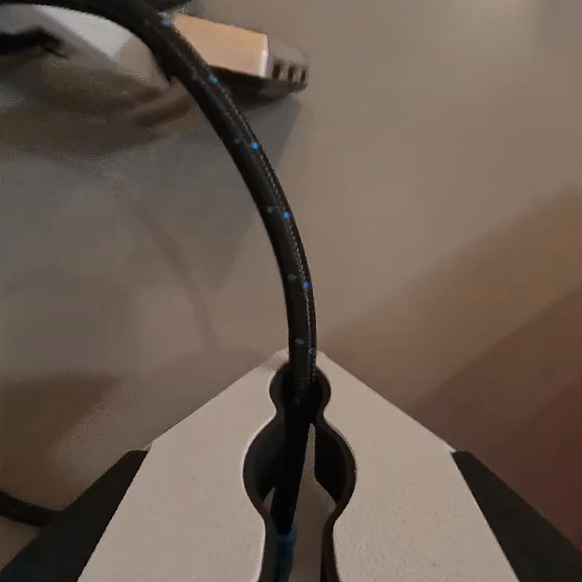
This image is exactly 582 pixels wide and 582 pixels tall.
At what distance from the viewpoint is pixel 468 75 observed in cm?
30.8

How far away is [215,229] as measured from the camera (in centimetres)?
24.4

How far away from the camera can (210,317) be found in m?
0.220

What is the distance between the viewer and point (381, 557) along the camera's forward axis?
6.9 centimetres

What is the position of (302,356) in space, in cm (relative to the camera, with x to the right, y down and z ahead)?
(0.3, 1.6, 11.9)

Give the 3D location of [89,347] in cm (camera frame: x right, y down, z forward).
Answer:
(-7.9, 2.5, 20.9)

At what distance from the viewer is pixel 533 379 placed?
0.212 meters

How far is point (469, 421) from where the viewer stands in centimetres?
20.0

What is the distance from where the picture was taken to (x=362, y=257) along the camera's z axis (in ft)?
0.789

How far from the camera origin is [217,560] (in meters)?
0.069

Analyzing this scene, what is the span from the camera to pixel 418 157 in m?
0.274
